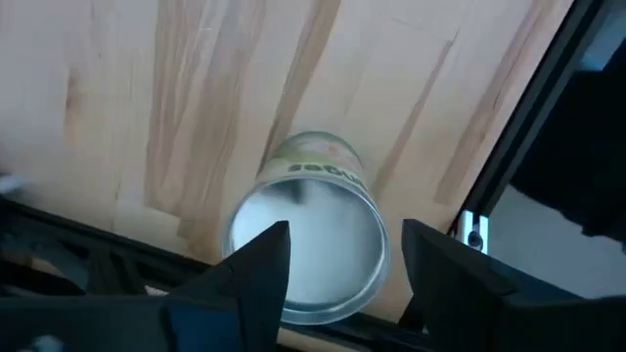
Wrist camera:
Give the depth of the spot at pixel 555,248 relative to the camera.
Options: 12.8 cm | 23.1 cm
23.1 cm
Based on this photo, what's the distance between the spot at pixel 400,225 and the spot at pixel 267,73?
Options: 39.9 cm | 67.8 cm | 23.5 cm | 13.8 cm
13.8 cm
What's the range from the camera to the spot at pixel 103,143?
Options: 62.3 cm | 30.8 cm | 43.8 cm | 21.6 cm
21.6 cm
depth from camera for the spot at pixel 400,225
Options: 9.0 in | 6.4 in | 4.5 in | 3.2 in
9.0 in
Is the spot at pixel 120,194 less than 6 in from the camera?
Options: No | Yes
No
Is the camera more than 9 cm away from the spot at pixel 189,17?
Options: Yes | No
Yes
